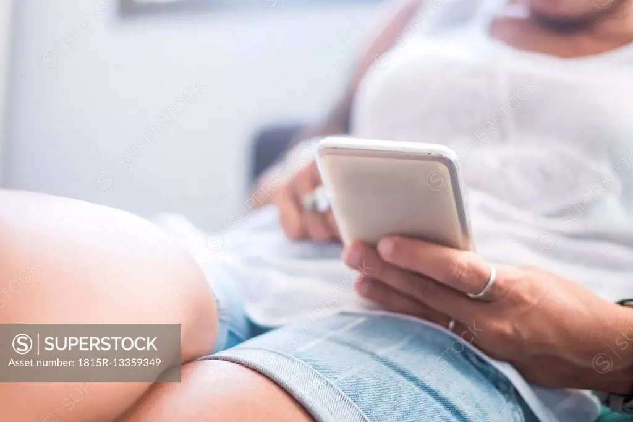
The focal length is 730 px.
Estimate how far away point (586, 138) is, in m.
0.429
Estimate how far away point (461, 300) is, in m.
0.372
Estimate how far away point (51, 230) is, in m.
0.322
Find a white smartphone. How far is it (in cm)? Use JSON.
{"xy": [394, 190], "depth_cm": 36.6}
